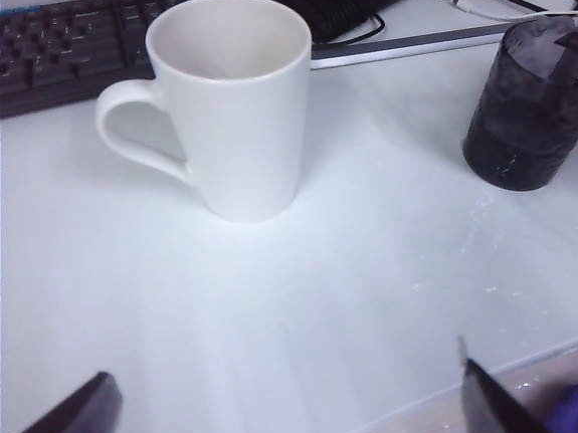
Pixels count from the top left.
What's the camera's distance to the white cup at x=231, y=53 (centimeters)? about 28.8 cm
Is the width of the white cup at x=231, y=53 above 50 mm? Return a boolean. true
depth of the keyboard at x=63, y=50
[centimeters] about 38.7 cm
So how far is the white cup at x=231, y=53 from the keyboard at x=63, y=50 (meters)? about 0.193 m
